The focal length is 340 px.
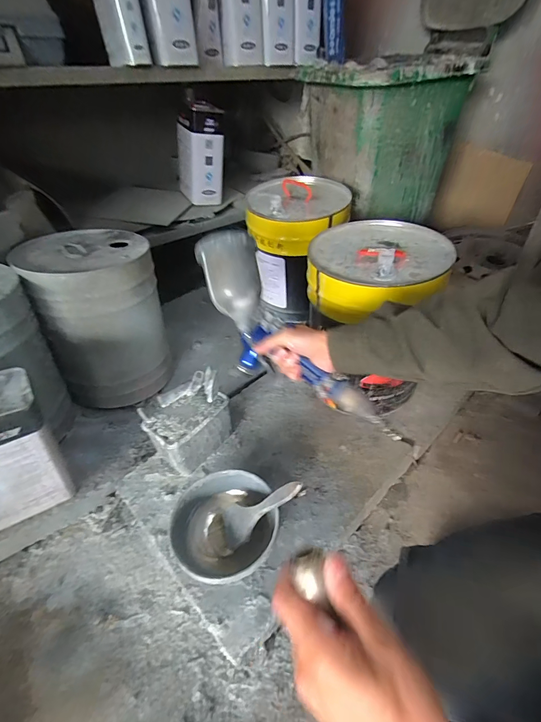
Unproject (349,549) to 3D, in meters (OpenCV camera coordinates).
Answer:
(0.147, 0.348, 0.623)

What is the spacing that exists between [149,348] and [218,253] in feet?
1.123

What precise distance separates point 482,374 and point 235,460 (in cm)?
48.6

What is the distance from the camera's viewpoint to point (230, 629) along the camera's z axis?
0.497m

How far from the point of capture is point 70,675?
0.515 m

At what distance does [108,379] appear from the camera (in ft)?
2.539

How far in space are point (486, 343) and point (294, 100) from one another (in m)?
1.254

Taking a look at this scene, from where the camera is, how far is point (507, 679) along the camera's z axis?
0.251 m

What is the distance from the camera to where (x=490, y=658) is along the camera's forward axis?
0.259 m

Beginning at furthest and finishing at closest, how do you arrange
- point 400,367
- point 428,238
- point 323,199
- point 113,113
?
1. point 113,113
2. point 323,199
3. point 428,238
4. point 400,367

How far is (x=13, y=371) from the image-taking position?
574 millimetres

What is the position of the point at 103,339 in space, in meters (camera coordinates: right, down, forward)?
(-0.344, -0.043, 0.717)

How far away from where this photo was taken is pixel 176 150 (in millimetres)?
1175

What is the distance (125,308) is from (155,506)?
0.389 metres

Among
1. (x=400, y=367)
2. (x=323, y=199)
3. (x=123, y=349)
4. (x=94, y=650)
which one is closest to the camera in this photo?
(x=400, y=367)

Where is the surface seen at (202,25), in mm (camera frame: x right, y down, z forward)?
(-164, -816, 858)

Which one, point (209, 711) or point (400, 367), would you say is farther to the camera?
point (209, 711)

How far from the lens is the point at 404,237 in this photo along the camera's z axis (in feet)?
2.219

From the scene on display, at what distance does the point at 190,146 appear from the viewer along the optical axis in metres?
1.032

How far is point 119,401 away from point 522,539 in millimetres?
784

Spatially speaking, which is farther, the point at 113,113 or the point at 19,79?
the point at 113,113

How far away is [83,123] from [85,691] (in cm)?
130.8

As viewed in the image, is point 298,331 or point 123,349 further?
point 123,349
